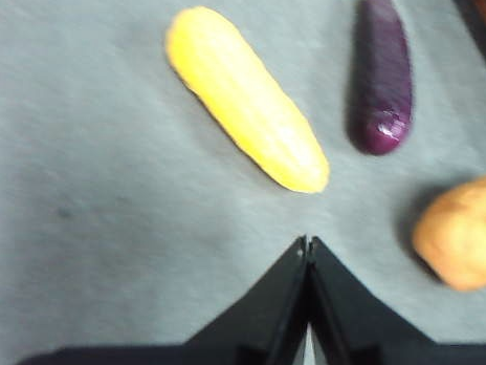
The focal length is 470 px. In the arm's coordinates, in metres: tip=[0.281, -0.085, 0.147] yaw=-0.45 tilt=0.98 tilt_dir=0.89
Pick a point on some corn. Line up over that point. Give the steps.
Corn: pixel (245, 97)
Where the gripper would land: (223, 351)
Offset right in the picture ≈ -0.007 m, after correcting for the viewing angle (in raw pixels, the point is right of the landing spot)
Offset up in the picture ≈ 0.130 m
Picture right, in the arm's axes = (cos(yaw), sin(yaw)) = (cos(-0.45), sin(-0.45)) = (0.900, -0.435)
Picture up, in the arm's axes = (-sin(yaw), cos(yaw)) = (0.435, 0.900)
Move = offset right × picture right + offset up × picture up = -0.007 × (0.900, -0.435) + 0.130 × (0.435, 0.900) = (0.050, 0.120) m
Goal = tip + move = (0.281, -0.085) + (0.050, 0.120) = (0.331, 0.035) m
Distance to move = √(0.050² + 0.120²) = 0.130 m
Lined up to begin with (within 0.02 m)? 0.130 ≥ 0.02, so no
